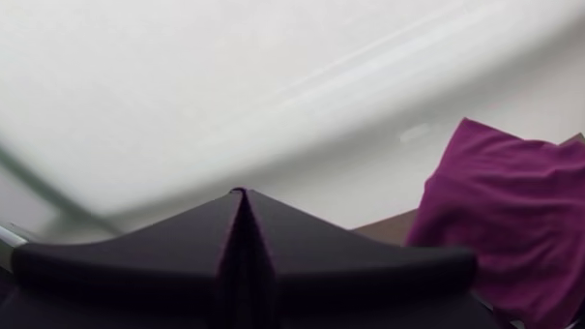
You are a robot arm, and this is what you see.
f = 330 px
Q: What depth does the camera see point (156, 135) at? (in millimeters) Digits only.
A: 527
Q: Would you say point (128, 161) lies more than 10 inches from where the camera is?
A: Yes
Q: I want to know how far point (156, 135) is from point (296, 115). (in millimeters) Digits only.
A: 238
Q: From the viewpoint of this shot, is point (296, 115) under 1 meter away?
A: Yes
